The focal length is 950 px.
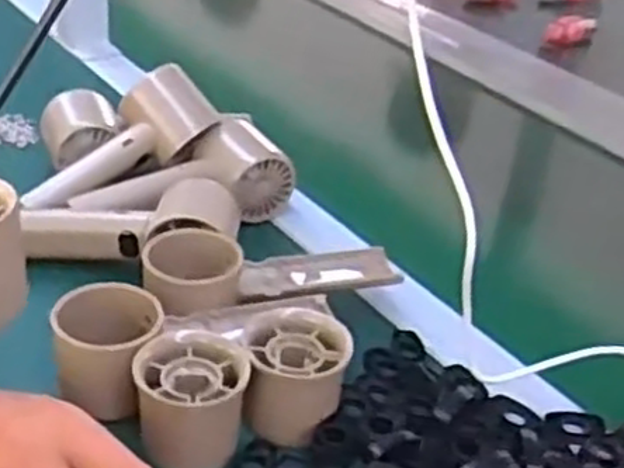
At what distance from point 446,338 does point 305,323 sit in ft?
0.38

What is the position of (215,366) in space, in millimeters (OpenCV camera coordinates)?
(-48, 66, 471)

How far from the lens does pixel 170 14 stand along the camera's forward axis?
2638 mm

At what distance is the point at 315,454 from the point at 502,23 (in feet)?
2.71

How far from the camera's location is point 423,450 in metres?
0.49

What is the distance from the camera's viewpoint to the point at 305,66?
2.56 m

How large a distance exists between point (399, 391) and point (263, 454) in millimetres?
92

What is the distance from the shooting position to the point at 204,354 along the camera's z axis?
1.572ft

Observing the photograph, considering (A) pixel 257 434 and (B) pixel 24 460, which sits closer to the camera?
(B) pixel 24 460

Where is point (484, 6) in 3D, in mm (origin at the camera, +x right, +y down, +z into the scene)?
(199, -265, 1151)

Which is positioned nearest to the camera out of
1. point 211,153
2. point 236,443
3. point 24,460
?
point 24,460

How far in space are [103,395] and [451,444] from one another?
18.1cm

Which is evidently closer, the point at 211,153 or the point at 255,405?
the point at 255,405

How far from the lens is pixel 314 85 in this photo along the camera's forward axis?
100.15 inches

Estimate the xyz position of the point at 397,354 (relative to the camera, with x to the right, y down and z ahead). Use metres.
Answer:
(0.049, 0.070, 0.553)

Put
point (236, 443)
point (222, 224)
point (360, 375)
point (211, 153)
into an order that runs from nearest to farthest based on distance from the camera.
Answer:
point (236, 443), point (360, 375), point (222, 224), point (211, 153)

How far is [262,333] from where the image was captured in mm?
495

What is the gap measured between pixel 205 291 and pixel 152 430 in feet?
0.32

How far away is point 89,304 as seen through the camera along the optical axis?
0.50 metres

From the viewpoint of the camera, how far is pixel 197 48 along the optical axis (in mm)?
2657

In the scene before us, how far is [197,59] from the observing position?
8.758 feet

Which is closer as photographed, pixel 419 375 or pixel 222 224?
pixel 419 375
